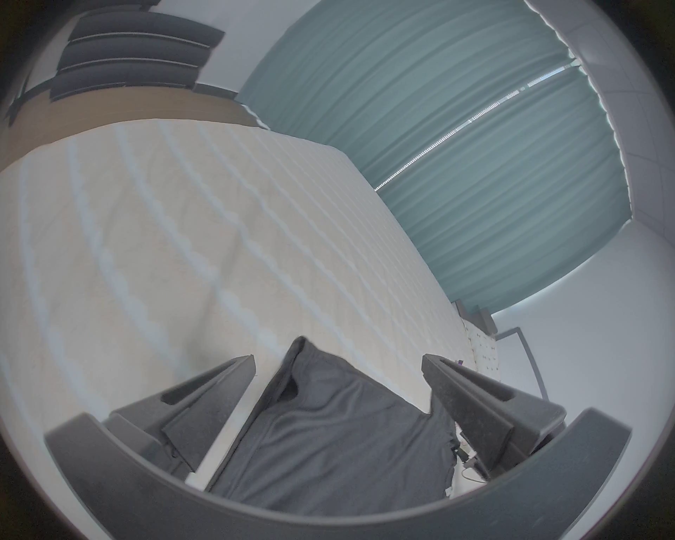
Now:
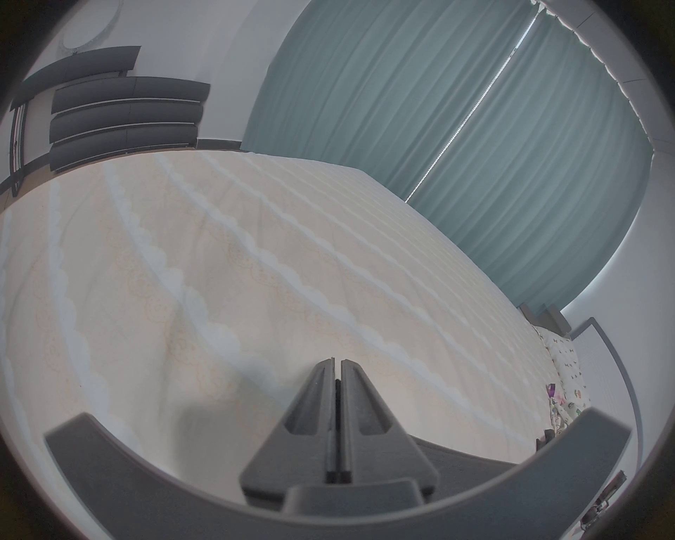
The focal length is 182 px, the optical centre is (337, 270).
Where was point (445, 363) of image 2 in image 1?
[361, 294]
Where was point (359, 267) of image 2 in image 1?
[322, 230]
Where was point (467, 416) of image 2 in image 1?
[368, 324]
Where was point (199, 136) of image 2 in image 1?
[199, 80]
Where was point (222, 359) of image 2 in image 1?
[257, 253]
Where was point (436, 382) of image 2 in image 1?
[352, 299]
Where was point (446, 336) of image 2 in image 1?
[366, 282]
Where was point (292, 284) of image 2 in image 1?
[286, 229]
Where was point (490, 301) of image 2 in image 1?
[420, 282]
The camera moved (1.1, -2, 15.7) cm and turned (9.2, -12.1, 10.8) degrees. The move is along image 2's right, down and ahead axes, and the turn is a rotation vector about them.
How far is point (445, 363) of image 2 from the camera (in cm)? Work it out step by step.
Same point in image 1: (361, 294)
Lens distortion: too large to triangulate
Depth by eye ≈ 17.6 cm
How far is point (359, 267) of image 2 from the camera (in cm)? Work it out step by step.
Same point in image 1: (322, 230)
Lens distortion: small
Without the rotation = (322, 230) rotated by (-9.2, 12.1, -10.8) degrees = (356, 260)
Parallax in y = 260 - 267 = -7 px, too small to triangulate
Depth by eye ≈ 22.7 cm
